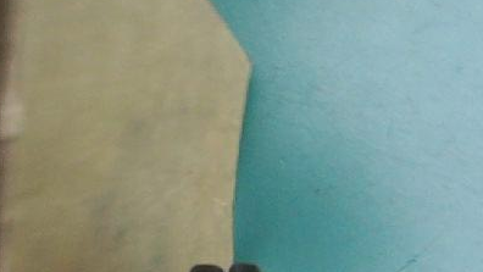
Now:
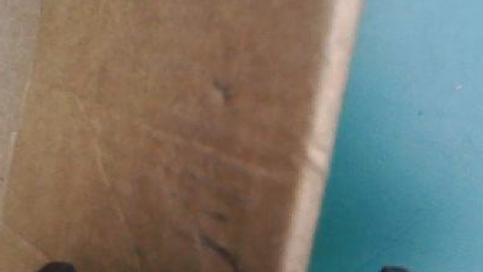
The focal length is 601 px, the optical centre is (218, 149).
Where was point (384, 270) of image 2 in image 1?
on the gripper
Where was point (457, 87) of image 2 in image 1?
out of view
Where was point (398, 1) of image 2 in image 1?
out of view
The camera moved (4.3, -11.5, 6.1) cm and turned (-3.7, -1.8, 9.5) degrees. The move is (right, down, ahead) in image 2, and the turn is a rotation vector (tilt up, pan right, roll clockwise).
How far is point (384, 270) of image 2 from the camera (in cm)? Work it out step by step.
In image 1: it moves with the camera, so can't triangulate
Estimated depth: about 11.7 cm
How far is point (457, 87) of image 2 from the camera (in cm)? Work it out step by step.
In image 1: out of view, so can't triangulate
Estimated depth: about 17.3 cm
